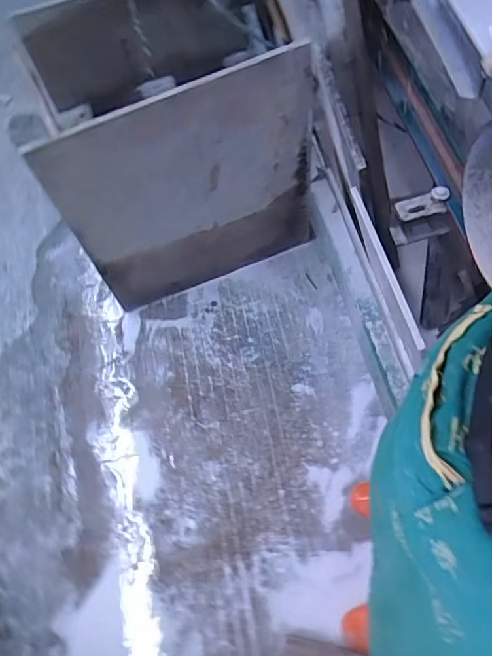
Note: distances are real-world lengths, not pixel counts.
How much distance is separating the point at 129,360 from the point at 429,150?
2.863 feet

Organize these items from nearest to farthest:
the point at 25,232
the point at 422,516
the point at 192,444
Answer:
the point at 422,516 → the point at 192,444 → the point at 25,232

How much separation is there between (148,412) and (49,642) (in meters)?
0.52

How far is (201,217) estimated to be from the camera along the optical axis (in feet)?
3.82

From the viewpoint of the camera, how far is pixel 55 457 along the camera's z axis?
1.25 meters

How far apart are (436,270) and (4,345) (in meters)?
1.12

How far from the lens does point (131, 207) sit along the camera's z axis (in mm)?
1062

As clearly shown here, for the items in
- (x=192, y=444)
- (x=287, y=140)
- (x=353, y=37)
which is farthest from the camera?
(x=192, y=444)

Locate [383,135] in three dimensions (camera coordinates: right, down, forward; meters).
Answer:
(0.319, -0.448, 1.199)

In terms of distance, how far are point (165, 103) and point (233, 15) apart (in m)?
0.36

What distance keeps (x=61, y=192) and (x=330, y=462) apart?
32.02 inches

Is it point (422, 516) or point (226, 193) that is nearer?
point (422, 516)

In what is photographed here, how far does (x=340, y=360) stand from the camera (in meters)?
1.30

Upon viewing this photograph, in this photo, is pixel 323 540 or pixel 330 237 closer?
pixel 323 540

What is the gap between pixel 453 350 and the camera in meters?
0.35

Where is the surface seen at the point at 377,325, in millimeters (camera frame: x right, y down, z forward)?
(283, -6, 1111)

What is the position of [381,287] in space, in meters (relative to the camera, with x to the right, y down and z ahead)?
(0.259, -0.077, 0.990)

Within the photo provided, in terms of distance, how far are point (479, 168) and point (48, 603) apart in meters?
1.20

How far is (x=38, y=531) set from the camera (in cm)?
118.3

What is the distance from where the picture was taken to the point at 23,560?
1.16 meters

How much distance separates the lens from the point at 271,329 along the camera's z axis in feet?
4.42

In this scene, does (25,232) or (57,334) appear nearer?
(57,334)

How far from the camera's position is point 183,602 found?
1.08m
